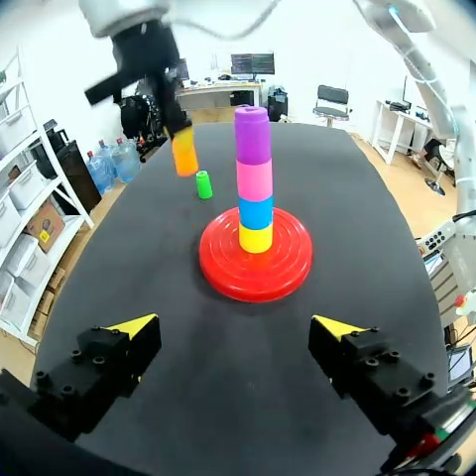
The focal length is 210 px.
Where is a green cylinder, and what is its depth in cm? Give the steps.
Pixel: (202, 184)
Edge pixels: (201, 170), (206, 200)
Size in pixels = √((206 - 201)² + (200 - 170)²) = 30 px
True size ≈ 6.1 cm
Depth = focal length · true size / size in pixels = 210 · 6.1 / 30 = 42.7 cm
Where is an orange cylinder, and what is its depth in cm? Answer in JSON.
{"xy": [185, 155], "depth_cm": 26.9}
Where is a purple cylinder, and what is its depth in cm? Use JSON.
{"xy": [253, 135], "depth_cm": 18.0}
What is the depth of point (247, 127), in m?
0.175
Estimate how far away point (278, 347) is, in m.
0.225
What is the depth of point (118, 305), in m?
0.270
